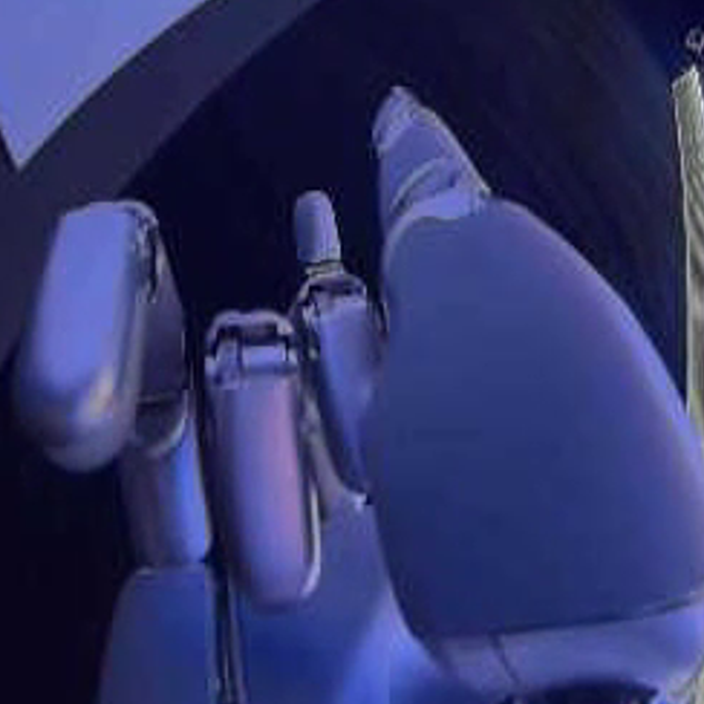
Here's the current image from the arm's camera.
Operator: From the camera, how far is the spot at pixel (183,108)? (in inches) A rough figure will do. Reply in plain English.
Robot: It's 12 inches away.
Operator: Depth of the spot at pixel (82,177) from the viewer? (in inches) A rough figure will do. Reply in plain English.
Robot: The depth is 9 inches.
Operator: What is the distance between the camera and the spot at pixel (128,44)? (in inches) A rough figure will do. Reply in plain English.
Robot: I'd estimate 7 inches.
